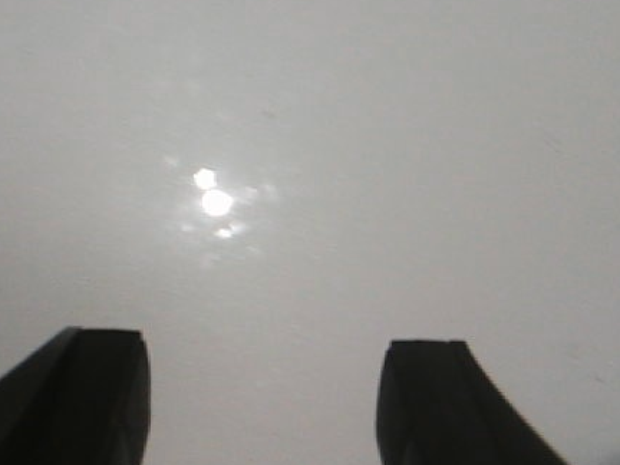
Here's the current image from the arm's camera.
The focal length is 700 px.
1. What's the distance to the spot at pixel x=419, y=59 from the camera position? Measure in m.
0.440 metres.
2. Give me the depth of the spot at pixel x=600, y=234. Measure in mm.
394 millimetres.
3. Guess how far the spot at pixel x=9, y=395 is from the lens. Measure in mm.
89 millimetres.
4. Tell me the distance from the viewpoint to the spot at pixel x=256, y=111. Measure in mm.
437 millimetres.
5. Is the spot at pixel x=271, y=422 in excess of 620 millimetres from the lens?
No.
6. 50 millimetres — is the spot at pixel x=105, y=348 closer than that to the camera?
No.
